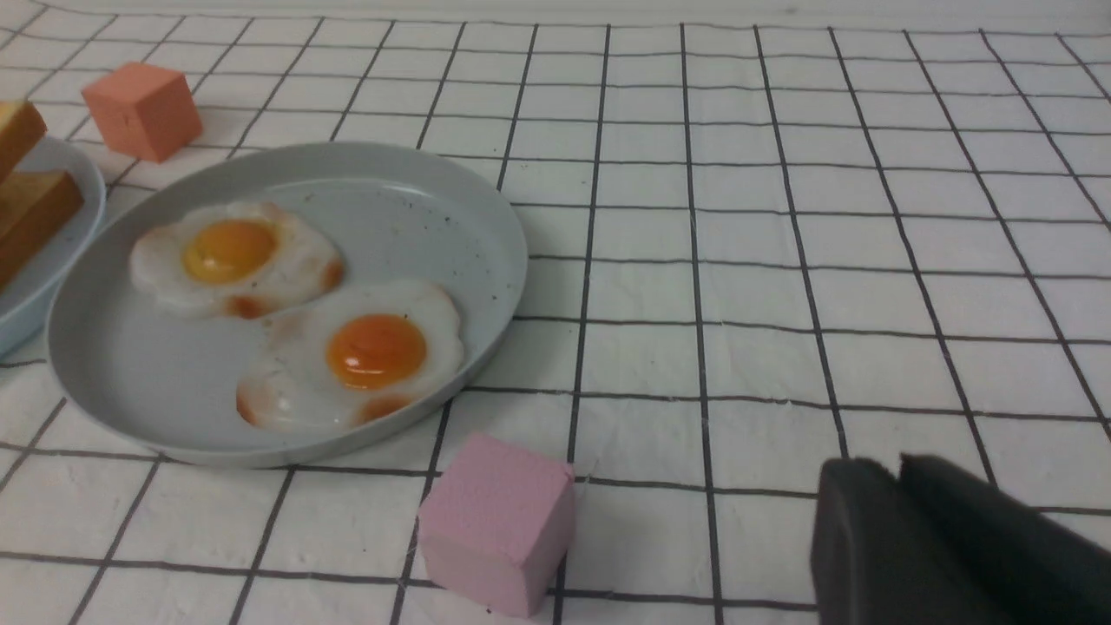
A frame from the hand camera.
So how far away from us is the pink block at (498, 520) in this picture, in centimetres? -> Around 22.1 cm.
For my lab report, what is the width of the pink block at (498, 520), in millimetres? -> My estimate is 44 mm.
